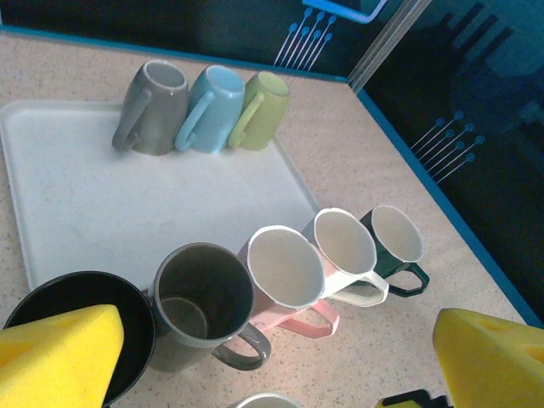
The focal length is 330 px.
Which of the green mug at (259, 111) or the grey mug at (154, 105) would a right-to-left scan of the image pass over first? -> The green mug
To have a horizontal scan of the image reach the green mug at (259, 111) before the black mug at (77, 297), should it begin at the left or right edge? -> Right
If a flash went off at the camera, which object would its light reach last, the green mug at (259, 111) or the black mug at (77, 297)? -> The green mug
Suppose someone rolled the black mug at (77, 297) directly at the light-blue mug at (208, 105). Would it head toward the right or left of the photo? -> Right
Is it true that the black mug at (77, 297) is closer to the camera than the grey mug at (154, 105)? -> Yes
